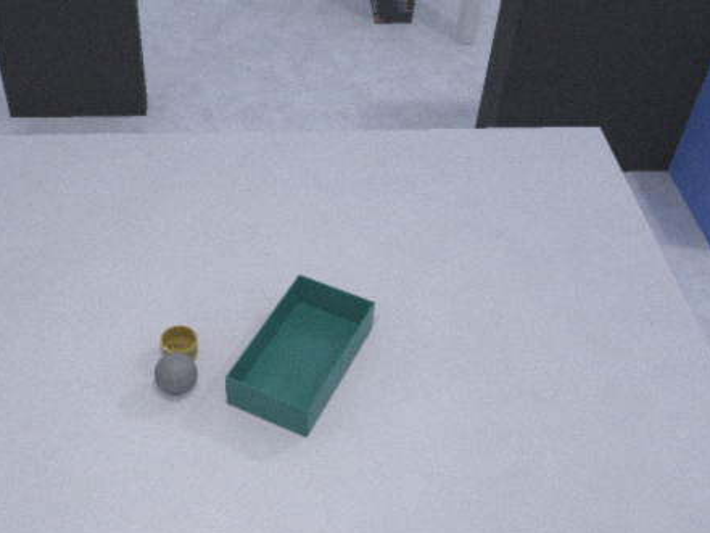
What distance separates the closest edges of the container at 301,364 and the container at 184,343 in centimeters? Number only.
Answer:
6.1
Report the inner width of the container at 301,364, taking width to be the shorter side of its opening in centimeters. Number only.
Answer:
9.4
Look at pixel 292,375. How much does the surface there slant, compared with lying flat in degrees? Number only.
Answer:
0
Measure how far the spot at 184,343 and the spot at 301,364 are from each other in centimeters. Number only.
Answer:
13.7
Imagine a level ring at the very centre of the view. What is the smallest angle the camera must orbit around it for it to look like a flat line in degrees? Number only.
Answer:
44
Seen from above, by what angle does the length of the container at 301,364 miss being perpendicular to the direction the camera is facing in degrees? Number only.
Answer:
66
